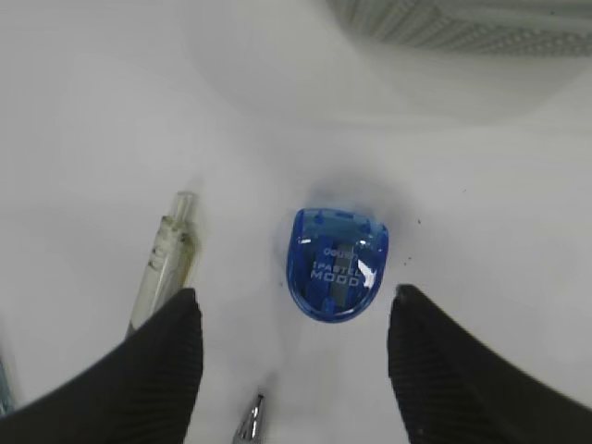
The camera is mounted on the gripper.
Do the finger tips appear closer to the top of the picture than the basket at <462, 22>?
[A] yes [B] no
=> [B]
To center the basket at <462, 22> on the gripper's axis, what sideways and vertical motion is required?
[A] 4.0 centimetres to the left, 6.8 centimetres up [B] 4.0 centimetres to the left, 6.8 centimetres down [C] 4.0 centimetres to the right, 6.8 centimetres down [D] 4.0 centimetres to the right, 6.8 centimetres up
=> [D]
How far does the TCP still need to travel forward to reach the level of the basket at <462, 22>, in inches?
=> 0.6 inches
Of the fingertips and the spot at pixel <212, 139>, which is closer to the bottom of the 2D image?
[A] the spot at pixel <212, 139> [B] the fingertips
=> [B]
